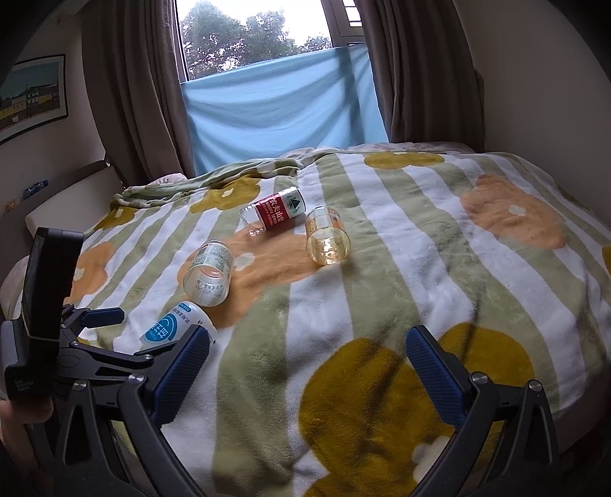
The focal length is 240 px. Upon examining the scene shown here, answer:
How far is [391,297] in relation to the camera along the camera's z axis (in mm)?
244

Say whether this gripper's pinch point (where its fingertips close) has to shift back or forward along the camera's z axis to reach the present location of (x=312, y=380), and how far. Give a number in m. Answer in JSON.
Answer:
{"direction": "forward", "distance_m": 0.065}

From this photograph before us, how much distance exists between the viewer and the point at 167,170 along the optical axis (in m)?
1.02

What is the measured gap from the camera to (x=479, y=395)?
0.06 meters

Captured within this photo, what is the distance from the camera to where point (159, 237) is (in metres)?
0.53

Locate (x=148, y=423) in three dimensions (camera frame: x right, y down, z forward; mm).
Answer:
(-46, 47, 45)

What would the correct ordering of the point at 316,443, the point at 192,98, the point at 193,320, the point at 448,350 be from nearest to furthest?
the point at 316,443 < the point at 448,350 < the point at 193,320 < the point at 192,98

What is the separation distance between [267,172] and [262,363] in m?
0.65

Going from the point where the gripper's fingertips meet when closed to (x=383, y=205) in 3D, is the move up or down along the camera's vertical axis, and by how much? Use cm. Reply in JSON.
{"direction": "up", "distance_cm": 14.6}

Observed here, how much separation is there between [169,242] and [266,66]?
104.4 cm

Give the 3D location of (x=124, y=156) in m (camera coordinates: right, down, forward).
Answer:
(-1.024, -0.590, 0.929)

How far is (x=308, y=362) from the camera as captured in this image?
0.21m

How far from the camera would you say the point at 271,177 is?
2.344ft

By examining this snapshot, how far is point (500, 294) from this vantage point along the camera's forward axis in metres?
0.21

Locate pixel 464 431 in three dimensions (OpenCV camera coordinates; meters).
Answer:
(0.047, 0.050, 0.043)

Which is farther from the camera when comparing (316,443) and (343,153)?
(343,153)

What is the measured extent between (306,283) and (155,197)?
33.28 inches

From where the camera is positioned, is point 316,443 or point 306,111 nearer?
point 316,443

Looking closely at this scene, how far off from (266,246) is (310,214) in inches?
3.82

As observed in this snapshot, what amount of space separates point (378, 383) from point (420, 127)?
1.28 metres

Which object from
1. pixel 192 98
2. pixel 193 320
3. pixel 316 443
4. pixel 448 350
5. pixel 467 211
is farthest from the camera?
pixel 192 98

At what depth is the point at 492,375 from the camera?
14.5cm

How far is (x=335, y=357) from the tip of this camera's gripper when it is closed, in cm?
9.6

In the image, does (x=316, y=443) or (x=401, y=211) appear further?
(x=401, y=211)

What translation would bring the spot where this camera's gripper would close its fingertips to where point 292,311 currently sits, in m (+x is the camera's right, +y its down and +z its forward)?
(-0.016, 0.020, 0.130)

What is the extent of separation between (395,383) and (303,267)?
200 mm

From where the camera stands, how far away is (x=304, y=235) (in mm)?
398
